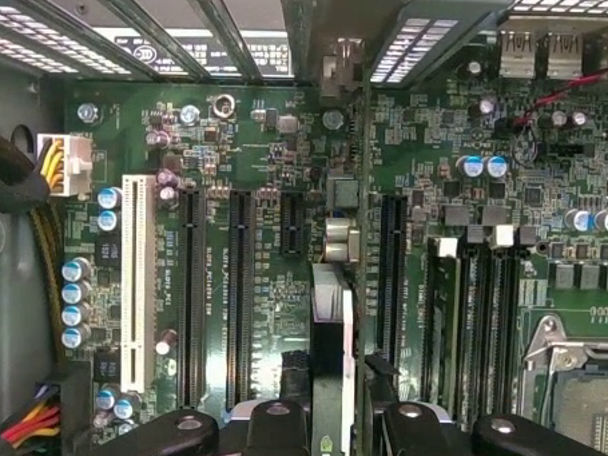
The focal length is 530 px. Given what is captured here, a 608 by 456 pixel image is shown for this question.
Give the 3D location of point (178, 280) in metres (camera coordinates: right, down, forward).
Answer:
(-0.052, 0.021, 0.219)

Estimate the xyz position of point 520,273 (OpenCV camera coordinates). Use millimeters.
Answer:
(90, 19, 217)

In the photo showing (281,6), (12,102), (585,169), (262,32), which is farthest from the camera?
(585,169)

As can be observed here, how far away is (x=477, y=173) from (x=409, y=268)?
0.047m

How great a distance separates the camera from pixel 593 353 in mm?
219

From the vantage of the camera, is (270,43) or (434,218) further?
(434,218)

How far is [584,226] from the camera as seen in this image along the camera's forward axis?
0.685 ft

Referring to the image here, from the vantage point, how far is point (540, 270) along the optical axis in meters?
0.217

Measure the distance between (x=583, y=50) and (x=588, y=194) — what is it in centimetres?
5.8

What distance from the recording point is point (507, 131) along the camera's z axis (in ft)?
0.689

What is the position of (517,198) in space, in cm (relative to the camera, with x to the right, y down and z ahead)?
(8.8, -1.2, 21.4)

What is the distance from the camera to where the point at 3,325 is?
0.192 meters

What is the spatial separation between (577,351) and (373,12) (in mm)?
173

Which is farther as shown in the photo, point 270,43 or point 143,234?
point 143,234

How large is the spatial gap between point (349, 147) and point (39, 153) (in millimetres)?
117

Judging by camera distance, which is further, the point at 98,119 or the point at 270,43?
the point at 98,119

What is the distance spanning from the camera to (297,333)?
221 millimetres

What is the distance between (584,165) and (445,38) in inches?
4.50

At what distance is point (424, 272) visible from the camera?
0.218 metres

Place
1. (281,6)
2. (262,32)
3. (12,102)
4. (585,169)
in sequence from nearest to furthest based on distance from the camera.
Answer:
(281,6) < (262,32) < (12,102) < (585,169)

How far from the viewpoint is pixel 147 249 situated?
0.209 meters

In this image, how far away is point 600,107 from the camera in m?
0.209

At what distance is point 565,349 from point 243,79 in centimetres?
17.2
